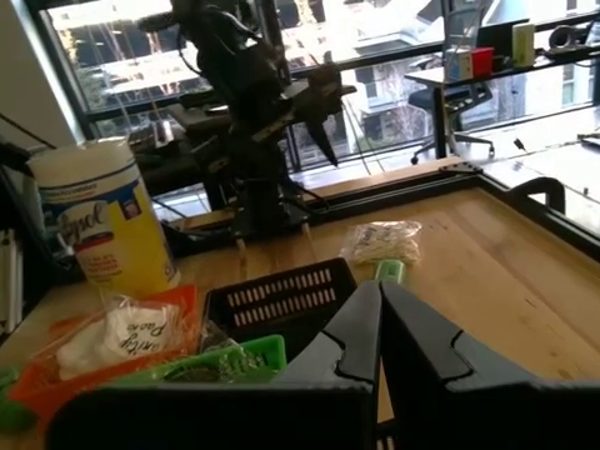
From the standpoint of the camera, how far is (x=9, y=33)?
2888mm

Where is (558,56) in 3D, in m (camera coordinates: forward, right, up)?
(2.162, 1.493, 0.976)

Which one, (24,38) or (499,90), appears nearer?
(24,38)

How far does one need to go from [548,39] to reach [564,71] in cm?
125.6

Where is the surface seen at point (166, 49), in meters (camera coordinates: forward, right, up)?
(3.207, -1.009, 1.349)

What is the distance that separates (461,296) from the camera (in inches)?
16.84

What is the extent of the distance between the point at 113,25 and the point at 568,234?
11.479 ft

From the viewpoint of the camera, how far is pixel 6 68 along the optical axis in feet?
9.715

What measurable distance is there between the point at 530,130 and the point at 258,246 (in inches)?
140.11

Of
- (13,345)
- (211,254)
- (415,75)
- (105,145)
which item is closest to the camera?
(105,145)

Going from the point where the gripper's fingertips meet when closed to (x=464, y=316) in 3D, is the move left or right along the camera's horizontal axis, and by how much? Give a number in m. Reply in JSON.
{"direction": "right", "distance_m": 0.147}

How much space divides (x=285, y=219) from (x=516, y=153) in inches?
123.91

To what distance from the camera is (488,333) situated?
37.0 centimetres

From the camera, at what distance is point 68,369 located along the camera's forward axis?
383 mm

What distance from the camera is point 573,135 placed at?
3141 mm

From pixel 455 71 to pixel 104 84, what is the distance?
103.73 inches

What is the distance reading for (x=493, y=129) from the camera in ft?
11.398

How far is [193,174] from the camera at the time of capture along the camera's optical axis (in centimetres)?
102.8

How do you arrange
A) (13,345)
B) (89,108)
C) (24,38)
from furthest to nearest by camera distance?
(89,108)
(24,38)
(13,345)

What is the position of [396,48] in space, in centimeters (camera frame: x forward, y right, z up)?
(333.8, 82.6, 150.2)

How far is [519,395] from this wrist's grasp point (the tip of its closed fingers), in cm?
7.0

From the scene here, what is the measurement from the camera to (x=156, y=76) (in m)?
3.279

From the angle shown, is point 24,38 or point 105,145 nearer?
point 105,145

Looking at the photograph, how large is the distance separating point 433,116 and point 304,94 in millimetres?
2282

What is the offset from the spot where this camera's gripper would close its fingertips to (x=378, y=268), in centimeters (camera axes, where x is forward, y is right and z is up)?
(37.7, 7.3, -3.4)

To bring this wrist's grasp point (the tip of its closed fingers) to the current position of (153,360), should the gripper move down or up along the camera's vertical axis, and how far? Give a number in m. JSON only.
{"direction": "down", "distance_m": 0.096}

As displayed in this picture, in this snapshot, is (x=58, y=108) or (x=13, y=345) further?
(x=58, y=108)
